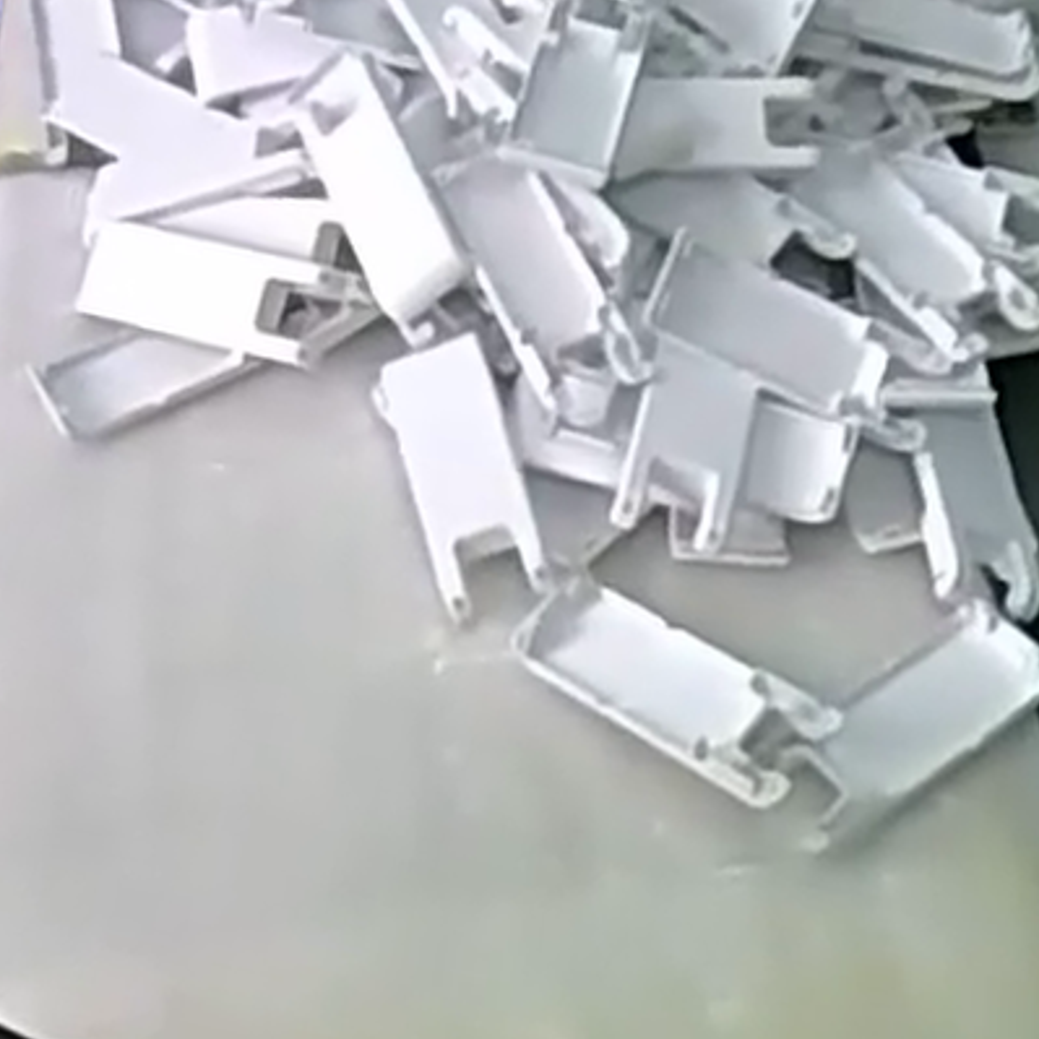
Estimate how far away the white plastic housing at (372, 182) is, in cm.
71.5
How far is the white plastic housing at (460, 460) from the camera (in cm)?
67.3
